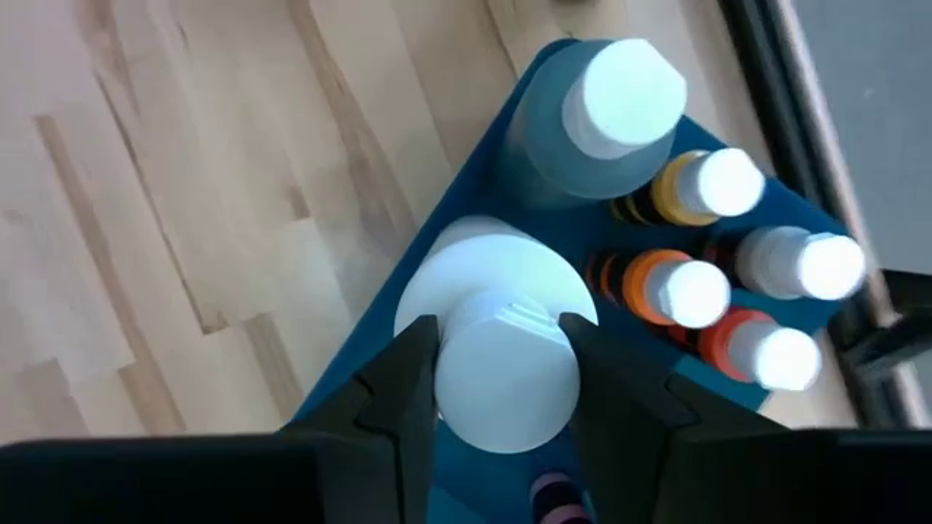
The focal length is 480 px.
Q1. From the wrist camera view, is the grey white-capped bottle at column 587, row 144 on the gripper's left side? (yes/no)
A1. No.

Q2. Distance the end effector must still advance to draw even with the grey white-capped bottle at column 587, row 144?
A2. 1.7 inches.

Q3. Up-down offset from the TCP line to the grey white-capped bottle at column 587, row 144, per the wrist camera?
A3. Up: 1.5 inches.

